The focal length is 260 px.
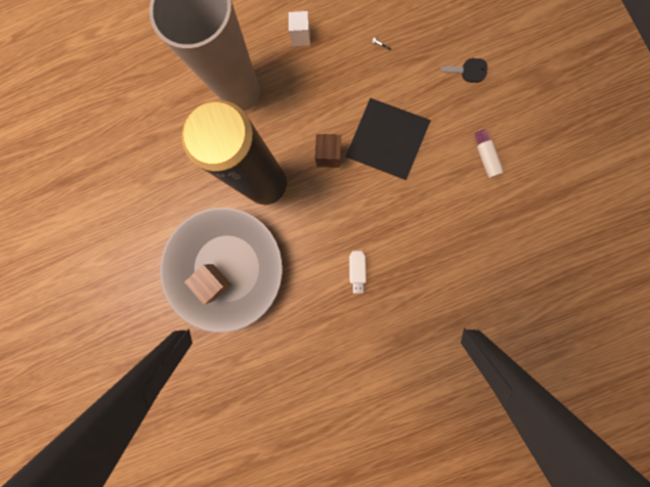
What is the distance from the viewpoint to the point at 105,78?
0.340 m

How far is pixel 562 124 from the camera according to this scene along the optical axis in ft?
1.000

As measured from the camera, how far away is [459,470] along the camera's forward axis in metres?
0.291

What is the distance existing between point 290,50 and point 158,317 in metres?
0.372

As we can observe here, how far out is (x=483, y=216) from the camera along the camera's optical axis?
0.304 m

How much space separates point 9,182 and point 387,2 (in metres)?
0.538

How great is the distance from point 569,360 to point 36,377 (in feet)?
2.087

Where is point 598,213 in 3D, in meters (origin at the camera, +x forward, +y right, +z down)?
(0.297, 0.313, -0.034)

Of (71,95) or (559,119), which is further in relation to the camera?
(71,95)

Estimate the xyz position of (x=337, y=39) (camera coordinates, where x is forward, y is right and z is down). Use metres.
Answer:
(0.325, 0.015, -0.255)

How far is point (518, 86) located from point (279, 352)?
1.397 feet

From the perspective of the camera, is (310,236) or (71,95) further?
(71,95)

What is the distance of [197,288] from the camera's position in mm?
289

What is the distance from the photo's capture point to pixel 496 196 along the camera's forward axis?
0.999 feet

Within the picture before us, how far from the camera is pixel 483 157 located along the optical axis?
299 mm

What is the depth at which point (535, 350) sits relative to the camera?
0.294m
